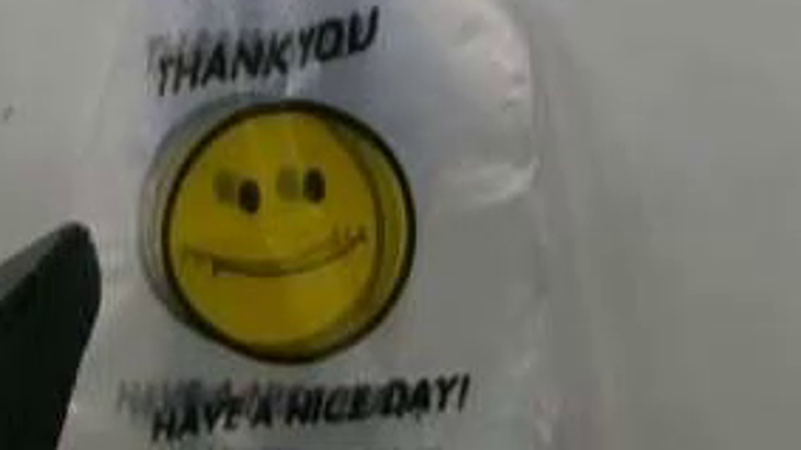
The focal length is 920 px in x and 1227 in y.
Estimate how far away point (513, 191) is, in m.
0.503
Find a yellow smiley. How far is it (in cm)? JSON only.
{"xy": [275, 205], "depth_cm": 54.8}
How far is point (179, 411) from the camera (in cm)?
57.4
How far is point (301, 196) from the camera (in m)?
0.545
